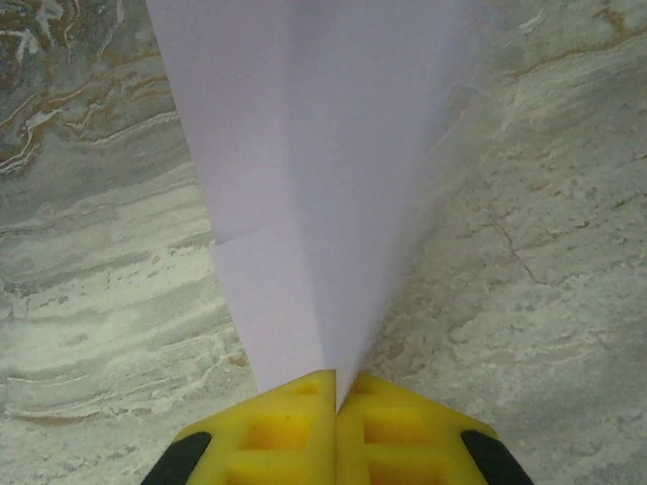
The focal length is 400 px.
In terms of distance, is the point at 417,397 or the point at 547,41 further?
the point at 547,41

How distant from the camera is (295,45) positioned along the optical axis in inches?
4.28

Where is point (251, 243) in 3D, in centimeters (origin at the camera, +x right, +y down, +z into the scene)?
(-2.1, 0.0, 10.8)

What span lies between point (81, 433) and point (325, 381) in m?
0.080

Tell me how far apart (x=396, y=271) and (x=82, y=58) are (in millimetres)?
110

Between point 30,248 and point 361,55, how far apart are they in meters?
0.110

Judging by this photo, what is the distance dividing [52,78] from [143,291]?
69mm

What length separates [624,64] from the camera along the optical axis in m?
0.104

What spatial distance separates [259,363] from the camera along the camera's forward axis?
0.357ft

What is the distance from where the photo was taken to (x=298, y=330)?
0.106 meters

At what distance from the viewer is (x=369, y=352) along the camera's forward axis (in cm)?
10.7

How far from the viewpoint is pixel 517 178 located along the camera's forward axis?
0.346 ft

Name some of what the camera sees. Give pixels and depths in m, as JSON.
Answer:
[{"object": "marbled tabletop", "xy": [546, 253], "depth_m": 0.104}, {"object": "paper plane", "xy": [313, 182], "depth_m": 0.107}]

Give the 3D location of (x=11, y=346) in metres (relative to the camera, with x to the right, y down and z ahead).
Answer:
(-0.092, 0.030, 0.114)

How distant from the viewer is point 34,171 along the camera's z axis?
0.115 meters

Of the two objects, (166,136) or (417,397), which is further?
(166,136)

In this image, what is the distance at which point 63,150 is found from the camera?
11.5 cm
